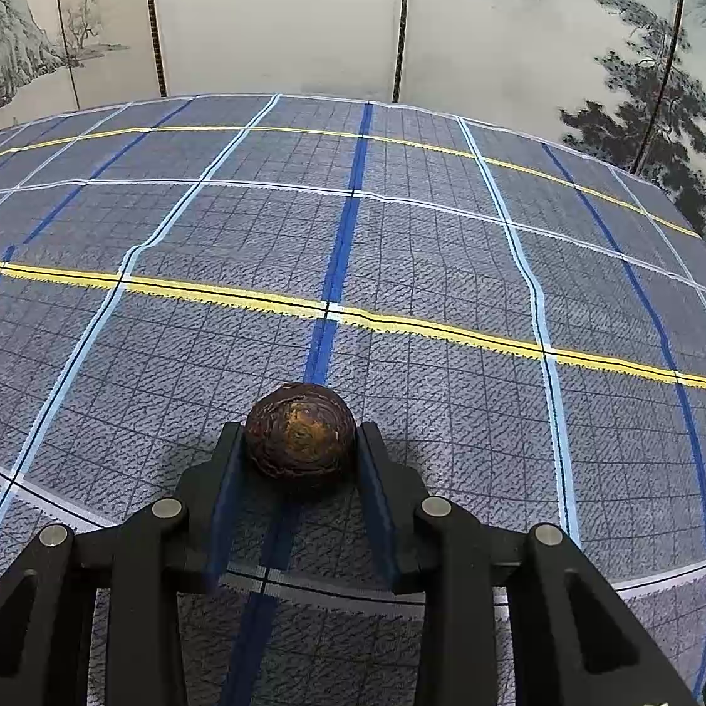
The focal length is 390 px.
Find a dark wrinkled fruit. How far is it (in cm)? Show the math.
Location: (299, 430)
Edges: (245, 437), (354, 437)
Size in the image = 354 - 245 = 109 px
Real size ~ 3.2 cm
Distance from the camera = focal length * real size / size in the image = 390 * 3.2 / 109 = 11.4 cm
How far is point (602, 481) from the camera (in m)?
0.11
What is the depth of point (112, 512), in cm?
11.0
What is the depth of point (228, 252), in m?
0.19
